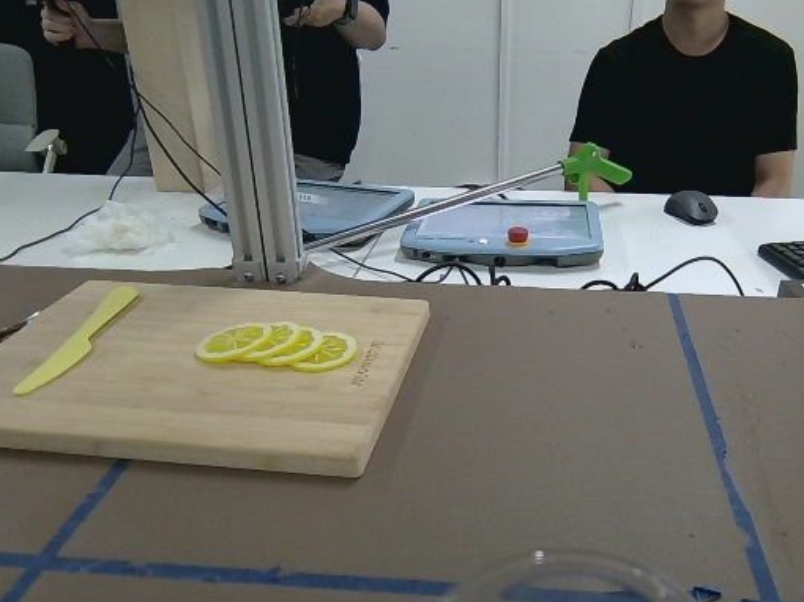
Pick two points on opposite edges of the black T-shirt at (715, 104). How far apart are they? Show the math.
Real size ~ 46.7 cm
Edge pixels: (578, 101), (796, 107)
Apparent size = sqrt((796 - 578)**2 + (107 - 101)**2) = 218 px
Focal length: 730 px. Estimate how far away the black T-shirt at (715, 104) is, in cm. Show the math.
Distance = focal length * real size / apparent size = 730 * 46.7 / 218 = 156.4 cm
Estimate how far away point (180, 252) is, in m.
1.08
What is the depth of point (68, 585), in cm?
38.6
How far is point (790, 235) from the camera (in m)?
1.19
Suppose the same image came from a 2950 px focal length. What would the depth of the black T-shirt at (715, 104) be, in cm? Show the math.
Distance = focal length * real size / apparent size = 2950 * 46.7 / 218 = 631.9 cm
